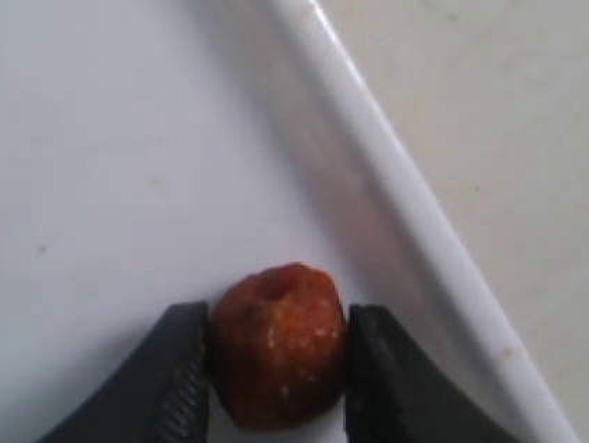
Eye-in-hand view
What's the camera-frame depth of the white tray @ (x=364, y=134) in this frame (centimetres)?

12.1 cm

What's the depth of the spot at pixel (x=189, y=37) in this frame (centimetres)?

11.5 cm

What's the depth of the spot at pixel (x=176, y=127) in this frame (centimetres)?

11.8 cm

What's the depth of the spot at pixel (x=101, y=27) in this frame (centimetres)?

11.4 cm

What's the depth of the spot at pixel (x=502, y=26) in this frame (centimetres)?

11.9 cm

